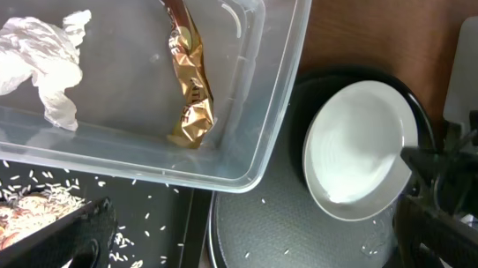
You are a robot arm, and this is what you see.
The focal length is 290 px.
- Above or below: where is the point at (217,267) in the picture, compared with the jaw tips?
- below
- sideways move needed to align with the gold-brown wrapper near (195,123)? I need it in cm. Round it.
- left by 6 centimeters
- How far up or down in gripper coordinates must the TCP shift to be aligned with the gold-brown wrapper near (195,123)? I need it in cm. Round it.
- down by 6 centimeters
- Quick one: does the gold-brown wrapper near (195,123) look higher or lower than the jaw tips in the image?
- higher
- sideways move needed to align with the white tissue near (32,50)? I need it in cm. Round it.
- left by 17 centimeters
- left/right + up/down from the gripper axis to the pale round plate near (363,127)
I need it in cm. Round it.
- right by 15 centimeters and down by 12 centimeters
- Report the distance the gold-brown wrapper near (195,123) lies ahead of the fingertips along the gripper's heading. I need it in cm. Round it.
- ~17 centimeters
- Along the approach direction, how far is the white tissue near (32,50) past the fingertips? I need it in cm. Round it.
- ~14 centimeters
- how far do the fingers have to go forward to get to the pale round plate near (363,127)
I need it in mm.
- ~274 millimeters
